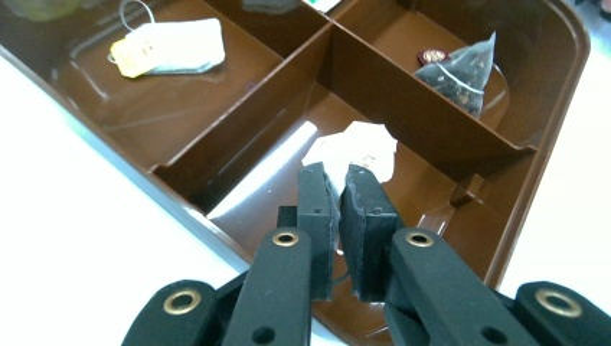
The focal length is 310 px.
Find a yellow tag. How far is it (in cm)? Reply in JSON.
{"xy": [136, 56], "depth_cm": 18.8}
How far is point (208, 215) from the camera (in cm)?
16.6
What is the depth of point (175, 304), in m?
0.056
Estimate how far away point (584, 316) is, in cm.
5.2
